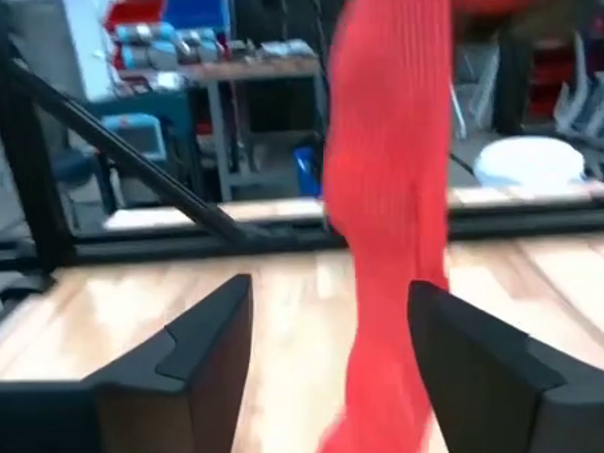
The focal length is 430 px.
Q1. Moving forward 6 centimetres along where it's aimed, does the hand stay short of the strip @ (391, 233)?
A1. No.

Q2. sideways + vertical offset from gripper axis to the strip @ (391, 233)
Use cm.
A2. Needs 1.9 centimetres right and 0.6 centimetres up to point at the strip @ (391, 233).

